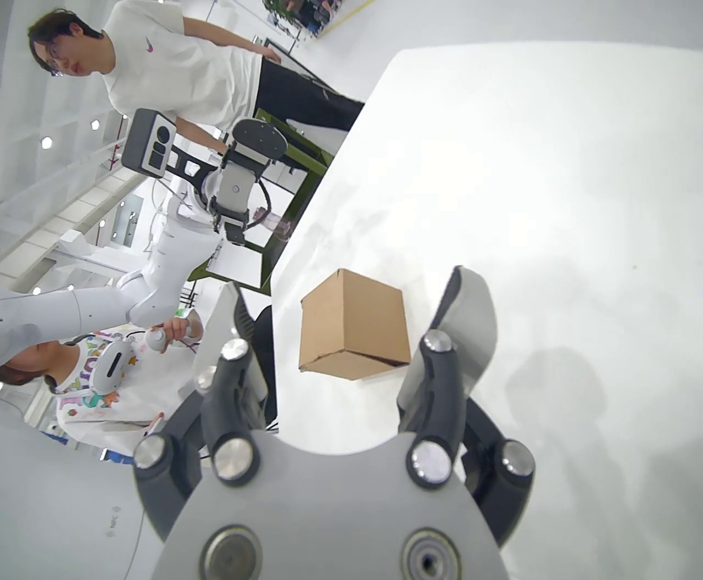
[request] At which pixel can you see the carton, and how far away, in meters? Answer in JSON.
[reply] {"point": [352, 323], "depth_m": 0.232}
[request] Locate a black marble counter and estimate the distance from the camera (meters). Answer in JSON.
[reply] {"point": null, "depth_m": null}
[request] Camera distance of the spot at (489, 114)? In meters, please. Answer in JSON.
[reply] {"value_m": 0.259}
